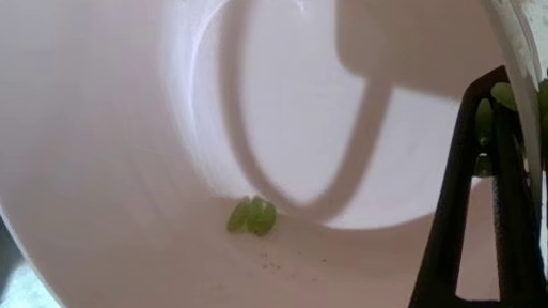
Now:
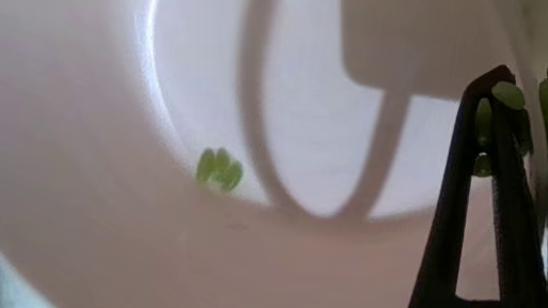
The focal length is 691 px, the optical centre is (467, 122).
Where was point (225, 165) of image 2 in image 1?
out of view
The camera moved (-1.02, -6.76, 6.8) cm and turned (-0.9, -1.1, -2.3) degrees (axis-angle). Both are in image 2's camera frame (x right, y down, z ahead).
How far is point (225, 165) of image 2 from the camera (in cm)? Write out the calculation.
In image 1: out of view, so can't triangulate
Depth ≈ 17.7 cm
